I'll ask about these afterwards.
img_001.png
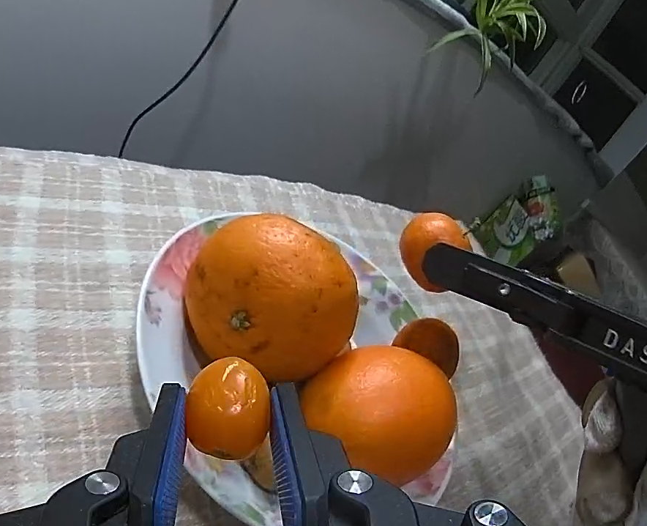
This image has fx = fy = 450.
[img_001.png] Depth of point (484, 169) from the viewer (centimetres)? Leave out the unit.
74.7
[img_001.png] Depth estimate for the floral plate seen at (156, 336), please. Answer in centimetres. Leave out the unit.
16.4
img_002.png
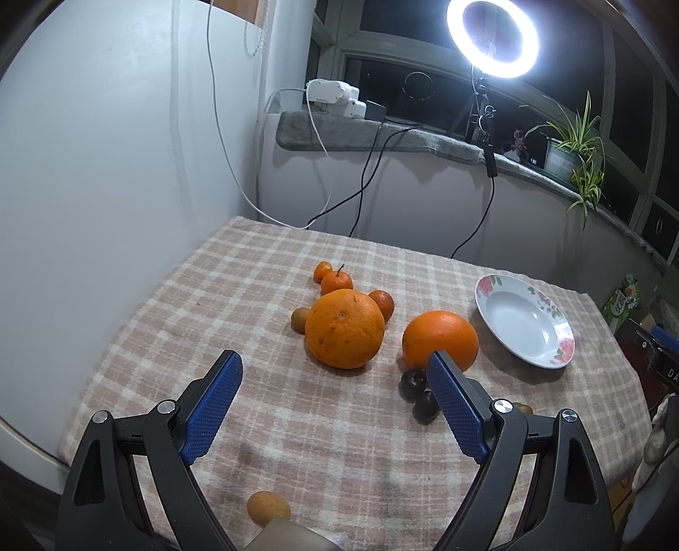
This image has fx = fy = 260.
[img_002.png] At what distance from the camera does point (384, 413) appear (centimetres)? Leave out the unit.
19.9
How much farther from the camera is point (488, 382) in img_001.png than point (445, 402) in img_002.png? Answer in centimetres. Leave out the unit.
24.9
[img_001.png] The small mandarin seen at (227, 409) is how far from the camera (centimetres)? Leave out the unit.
11.1
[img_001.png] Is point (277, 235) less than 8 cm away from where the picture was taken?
no
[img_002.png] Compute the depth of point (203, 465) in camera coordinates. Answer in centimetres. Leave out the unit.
14.0
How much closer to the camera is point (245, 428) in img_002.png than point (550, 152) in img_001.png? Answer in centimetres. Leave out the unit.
61.8
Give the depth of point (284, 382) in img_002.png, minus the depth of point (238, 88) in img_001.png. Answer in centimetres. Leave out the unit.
-21.8
